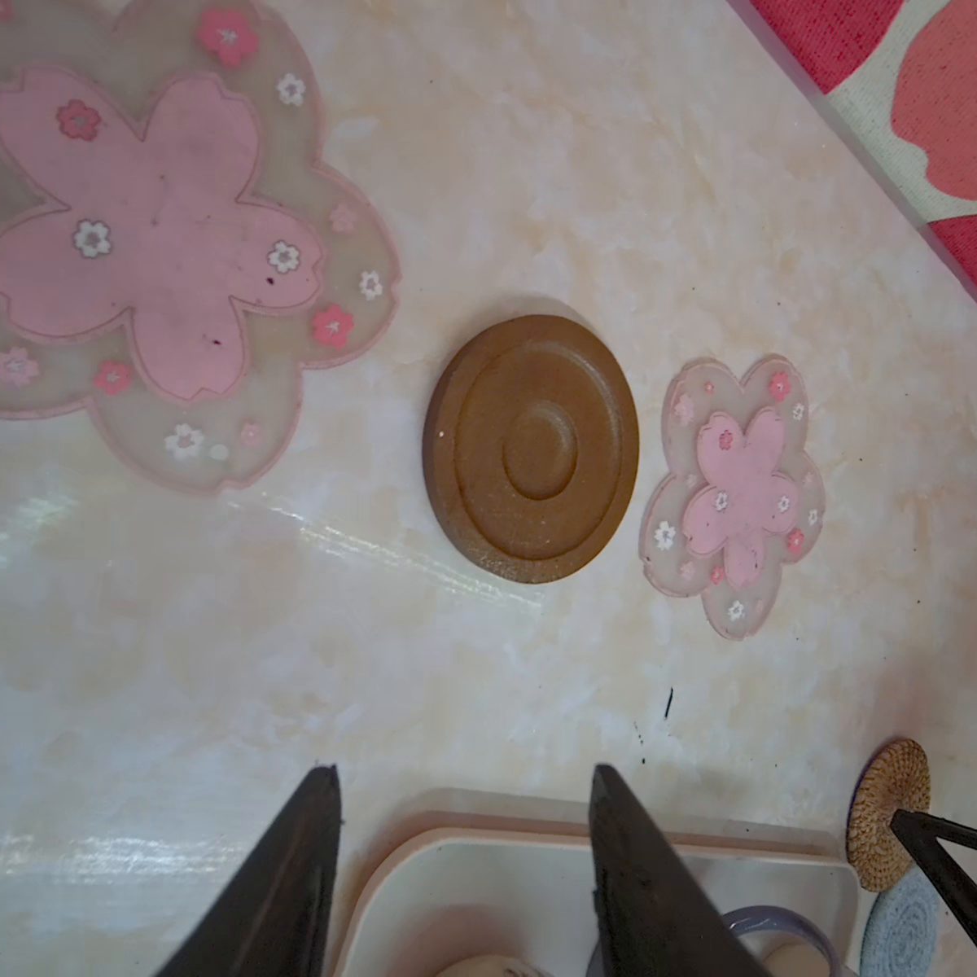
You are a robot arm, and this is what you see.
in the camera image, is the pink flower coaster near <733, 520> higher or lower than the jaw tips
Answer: Higher
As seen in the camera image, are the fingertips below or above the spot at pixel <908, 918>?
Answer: Above
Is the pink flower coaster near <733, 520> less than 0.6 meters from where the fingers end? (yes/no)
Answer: Yes
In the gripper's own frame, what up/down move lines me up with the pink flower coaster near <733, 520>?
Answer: 0.072 meters down
